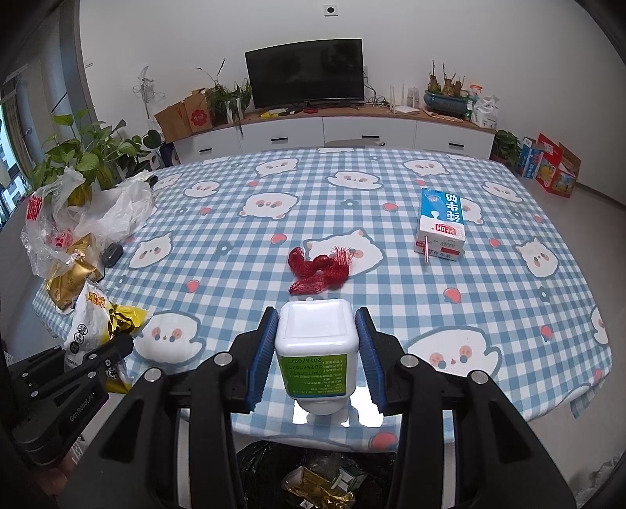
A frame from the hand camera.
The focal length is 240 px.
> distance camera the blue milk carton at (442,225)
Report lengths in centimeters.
The camera is 28.9 centimeters from the blue milk carton at (442,225).
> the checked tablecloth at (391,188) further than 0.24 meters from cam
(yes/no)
yes
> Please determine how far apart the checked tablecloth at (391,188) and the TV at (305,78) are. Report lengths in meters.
Straight line: 1.279 meters.
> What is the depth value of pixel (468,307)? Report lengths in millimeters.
It's about 248 millimeters away.
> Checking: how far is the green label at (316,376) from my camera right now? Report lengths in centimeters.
Estimated at 10.4 centimeters.
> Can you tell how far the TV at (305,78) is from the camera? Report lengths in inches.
48.1 inches.
